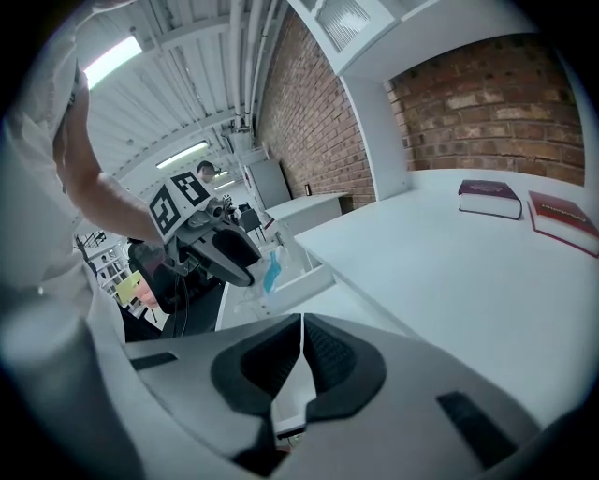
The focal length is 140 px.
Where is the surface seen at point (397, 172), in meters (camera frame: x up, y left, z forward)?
(0.288, -0.405, 0.489)

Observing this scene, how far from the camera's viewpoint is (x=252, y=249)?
0.813 feet

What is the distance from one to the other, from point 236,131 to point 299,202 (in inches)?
100.10

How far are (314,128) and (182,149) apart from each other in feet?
10.891

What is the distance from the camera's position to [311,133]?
1.145m

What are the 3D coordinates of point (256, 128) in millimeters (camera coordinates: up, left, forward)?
(2576, 986, 2652)

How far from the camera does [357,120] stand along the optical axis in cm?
38.7

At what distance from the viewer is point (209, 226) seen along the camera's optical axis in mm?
197

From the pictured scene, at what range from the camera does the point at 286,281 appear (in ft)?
5.162

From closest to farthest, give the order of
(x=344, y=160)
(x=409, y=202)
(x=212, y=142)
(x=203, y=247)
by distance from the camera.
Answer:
(x=203, y=247), (x=409, y=202), (x=344, y=160), (x=212, y=142)

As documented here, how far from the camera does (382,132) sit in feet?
1.383

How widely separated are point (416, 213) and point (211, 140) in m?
4.172

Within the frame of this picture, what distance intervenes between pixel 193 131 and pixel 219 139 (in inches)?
37.82

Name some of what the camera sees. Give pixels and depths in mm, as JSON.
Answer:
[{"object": "drawer", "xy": [305, 278], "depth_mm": 442}, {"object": "packet", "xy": [272, 271], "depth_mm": 205}]

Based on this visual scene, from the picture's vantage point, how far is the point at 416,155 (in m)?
0.480

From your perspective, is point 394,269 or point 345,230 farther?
point 345,230

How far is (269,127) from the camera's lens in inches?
79.61

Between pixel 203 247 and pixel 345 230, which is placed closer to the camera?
pixel 203 247
